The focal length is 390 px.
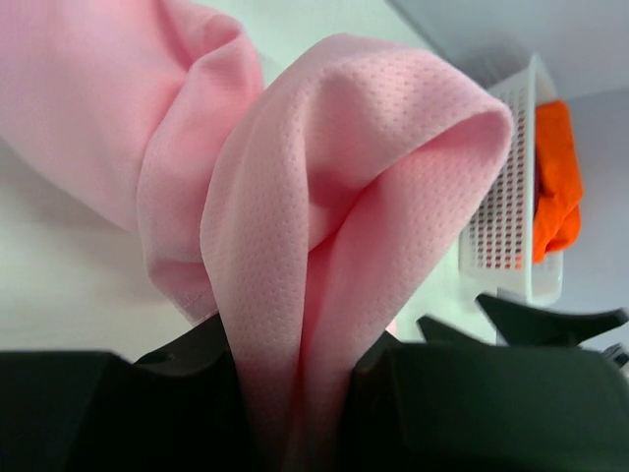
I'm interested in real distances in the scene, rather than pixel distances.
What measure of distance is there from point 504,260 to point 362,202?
0.51 meters

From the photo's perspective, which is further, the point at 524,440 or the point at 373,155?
the point at 373,155

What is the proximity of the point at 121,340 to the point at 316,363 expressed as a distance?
16.8cm

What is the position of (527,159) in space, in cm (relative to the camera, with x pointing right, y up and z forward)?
(28.1, 10.7, 49.3)

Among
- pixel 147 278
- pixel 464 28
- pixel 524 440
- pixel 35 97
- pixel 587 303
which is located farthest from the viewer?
pixel 587 303

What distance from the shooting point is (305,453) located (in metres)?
0.08

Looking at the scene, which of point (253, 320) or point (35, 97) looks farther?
point (35, 97)

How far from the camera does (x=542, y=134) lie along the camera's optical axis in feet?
2.00

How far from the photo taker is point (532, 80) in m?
0.50

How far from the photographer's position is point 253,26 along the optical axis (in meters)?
0.27

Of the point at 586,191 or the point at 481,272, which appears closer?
the point at 481,272

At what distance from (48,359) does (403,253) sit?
0.182 feet

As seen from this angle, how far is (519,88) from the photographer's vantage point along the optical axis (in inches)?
20.14

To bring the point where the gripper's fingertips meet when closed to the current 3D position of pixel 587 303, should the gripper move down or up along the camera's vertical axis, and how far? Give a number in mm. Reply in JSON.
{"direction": "down", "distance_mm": 93}

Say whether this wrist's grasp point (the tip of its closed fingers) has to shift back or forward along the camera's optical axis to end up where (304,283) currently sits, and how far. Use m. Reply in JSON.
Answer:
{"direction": "back", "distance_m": 0.075}

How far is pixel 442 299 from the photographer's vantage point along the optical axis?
1.756 ft

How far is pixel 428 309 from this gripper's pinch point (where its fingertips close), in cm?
39.3

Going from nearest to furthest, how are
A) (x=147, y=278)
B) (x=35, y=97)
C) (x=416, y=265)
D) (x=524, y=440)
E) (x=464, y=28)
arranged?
(x=524, y=440) → (x=416, y=265) → (x=35, y=97) → (x=147, y=278) → (x=464, y=28)

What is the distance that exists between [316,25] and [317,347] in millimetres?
325

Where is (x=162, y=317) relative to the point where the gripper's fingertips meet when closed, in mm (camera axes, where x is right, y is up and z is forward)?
(-81, -27, 74)

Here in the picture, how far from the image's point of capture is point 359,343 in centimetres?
7.3

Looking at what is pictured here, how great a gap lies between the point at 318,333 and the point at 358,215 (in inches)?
0.99

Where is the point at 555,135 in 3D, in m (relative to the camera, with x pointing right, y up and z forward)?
(0.398, 0.173, 0.616)

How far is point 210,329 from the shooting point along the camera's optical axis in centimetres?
9.2

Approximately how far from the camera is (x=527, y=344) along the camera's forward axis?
35.8 cm

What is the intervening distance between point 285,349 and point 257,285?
0.046 feet

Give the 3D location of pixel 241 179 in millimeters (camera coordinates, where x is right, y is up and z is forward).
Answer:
(-13, 12, 75)
